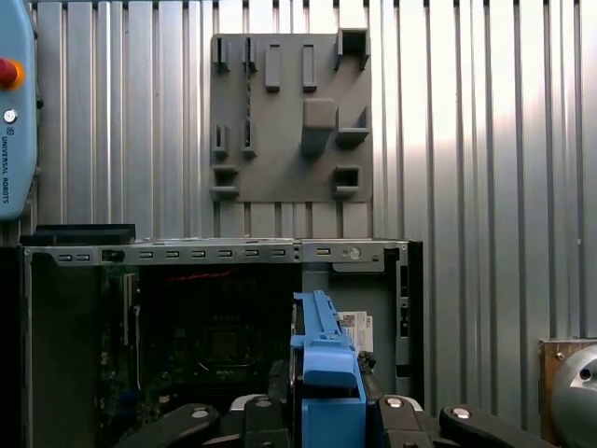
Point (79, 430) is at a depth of 410mm.
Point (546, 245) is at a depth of 476mm.
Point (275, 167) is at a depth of 470mm.
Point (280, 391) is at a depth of 123mm.
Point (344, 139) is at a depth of 456mm.
